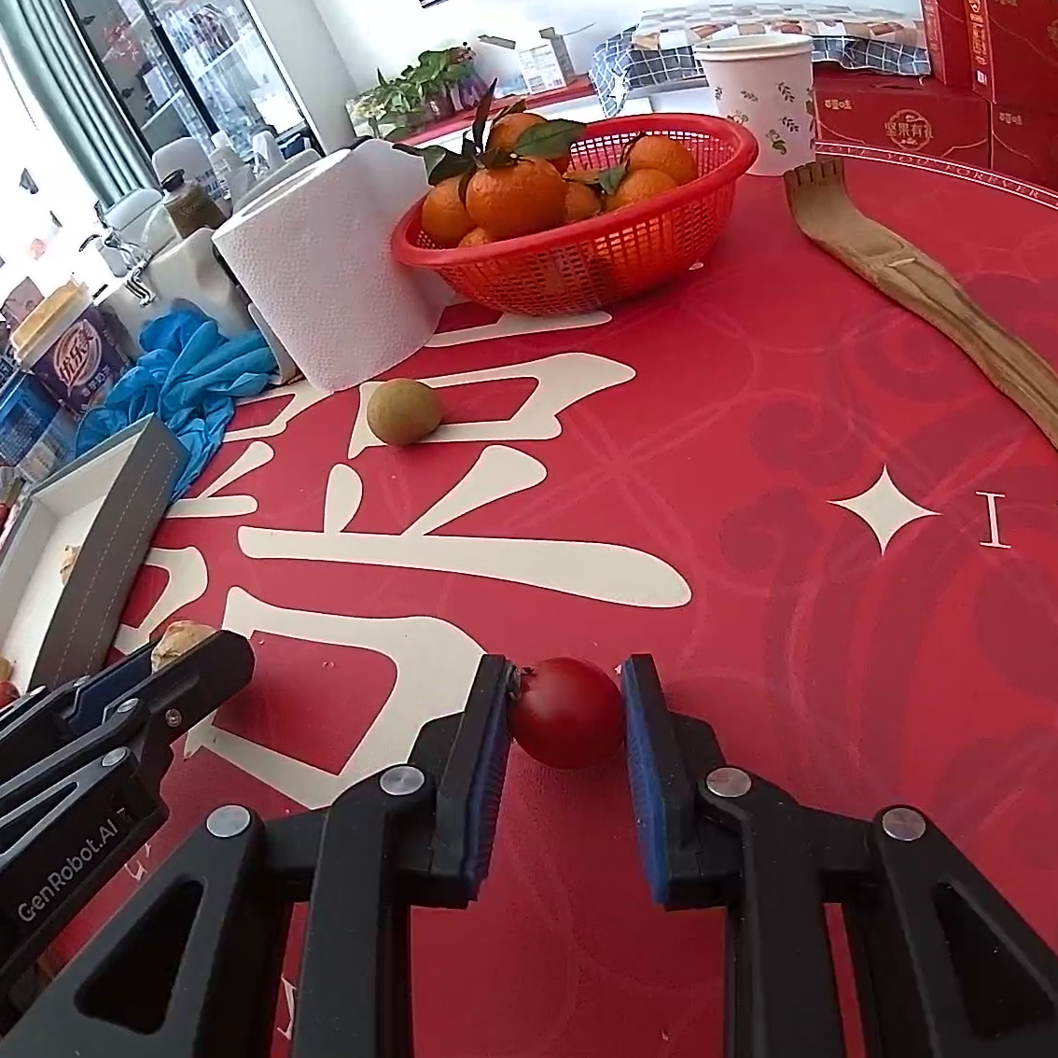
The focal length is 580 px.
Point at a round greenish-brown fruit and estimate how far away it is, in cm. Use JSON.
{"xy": [404, 411], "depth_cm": 19.7}
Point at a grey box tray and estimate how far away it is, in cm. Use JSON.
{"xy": [96, 559], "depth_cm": 20.2}
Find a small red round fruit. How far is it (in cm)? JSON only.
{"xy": [567, 713], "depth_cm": 10.7}
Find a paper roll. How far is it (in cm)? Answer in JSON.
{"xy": [325, 279], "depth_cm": 21.6}
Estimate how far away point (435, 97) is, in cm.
143.4
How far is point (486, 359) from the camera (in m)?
0.233
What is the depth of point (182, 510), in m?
0.250
